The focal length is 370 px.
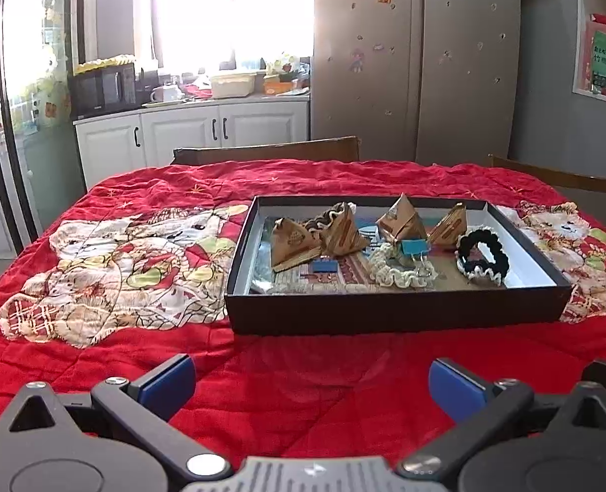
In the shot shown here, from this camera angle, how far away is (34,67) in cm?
150.2

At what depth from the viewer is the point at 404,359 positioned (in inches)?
10.86

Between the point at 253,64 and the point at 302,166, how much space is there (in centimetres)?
165.6

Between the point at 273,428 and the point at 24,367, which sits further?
the point at 24,367

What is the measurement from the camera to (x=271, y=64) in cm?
193.5

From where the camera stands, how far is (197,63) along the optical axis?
2.11 m

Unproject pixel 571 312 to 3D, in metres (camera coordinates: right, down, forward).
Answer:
(0.283, 0.065, 0.311)

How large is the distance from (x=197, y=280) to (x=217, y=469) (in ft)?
1.08

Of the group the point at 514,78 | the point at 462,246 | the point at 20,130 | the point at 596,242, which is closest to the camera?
the point at 462,246

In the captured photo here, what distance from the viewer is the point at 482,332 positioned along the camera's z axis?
0.30 m

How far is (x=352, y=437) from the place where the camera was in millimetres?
214

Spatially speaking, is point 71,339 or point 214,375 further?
point 71,339

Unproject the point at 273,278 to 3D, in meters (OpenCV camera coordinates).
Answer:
(-0.030, 0.033, 0.369)

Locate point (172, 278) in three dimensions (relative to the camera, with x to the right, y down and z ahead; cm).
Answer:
(-14.0, 3.4, 37.8)

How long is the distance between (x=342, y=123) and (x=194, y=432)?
1.45 meters

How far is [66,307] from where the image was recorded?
1.094ft

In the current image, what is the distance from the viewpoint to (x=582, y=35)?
934mm

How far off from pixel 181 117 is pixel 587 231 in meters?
1.86

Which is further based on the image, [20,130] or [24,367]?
[20,130]

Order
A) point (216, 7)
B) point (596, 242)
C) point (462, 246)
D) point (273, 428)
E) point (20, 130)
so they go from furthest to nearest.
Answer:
point (216, 7) → point (20, 130) → point (596, 242) → point (462, 246) → point (273, 428)

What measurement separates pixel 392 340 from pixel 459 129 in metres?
1.46

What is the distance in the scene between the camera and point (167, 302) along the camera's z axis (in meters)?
0.34

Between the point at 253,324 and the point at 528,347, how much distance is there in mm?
242
